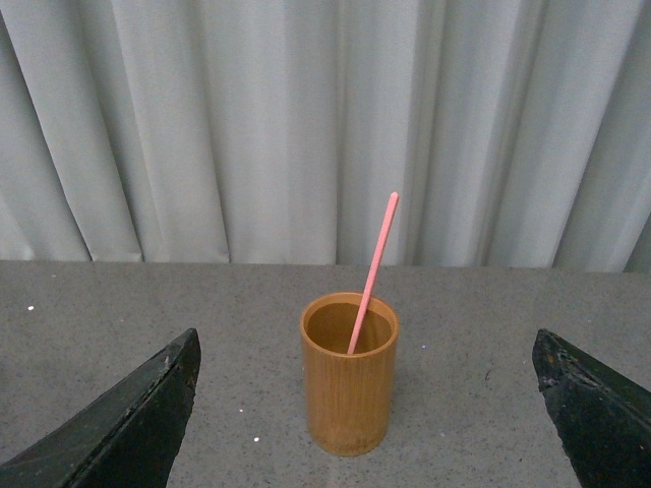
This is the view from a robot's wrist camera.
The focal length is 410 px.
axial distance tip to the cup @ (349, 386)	6 in
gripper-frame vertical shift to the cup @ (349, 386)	7 in down
